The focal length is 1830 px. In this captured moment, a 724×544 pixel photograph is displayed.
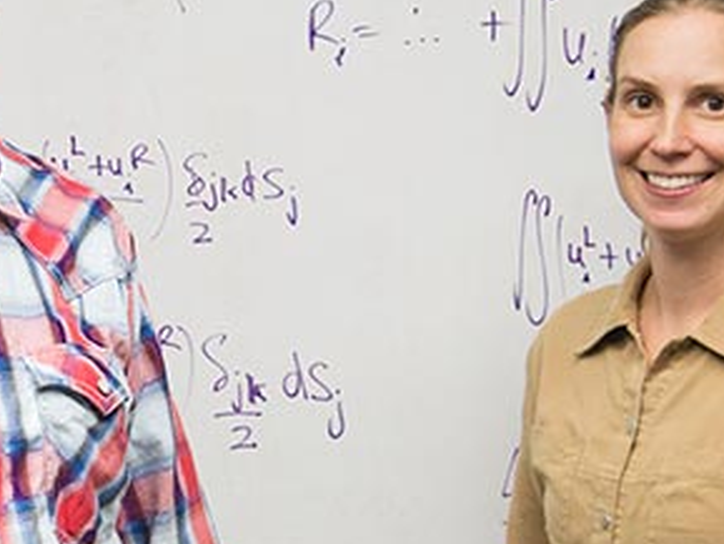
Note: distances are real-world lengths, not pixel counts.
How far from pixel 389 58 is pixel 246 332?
0.37 meters

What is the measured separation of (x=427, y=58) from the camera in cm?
221

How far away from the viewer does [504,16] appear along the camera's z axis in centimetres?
222

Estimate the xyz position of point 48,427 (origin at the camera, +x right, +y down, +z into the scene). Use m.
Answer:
(-0.20, 0.10, 1.16)

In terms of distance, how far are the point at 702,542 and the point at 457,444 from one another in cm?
58

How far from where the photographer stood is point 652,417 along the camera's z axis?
5.77ft

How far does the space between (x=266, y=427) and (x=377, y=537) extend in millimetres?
188

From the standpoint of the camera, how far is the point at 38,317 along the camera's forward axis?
120cm

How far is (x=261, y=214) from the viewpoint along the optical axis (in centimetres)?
221

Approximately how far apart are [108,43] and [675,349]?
2.64 ft

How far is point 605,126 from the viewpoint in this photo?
2.23 metres

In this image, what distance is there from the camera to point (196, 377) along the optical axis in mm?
2210

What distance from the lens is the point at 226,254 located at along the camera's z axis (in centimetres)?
221

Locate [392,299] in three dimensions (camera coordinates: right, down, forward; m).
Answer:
(0.03, 0.03, 2.22)

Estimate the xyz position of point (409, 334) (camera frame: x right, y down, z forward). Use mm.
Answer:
(55, 75, 2220)

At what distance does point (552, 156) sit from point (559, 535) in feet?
1.90

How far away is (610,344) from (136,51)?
699 mm

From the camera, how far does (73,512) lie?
45.9 inches
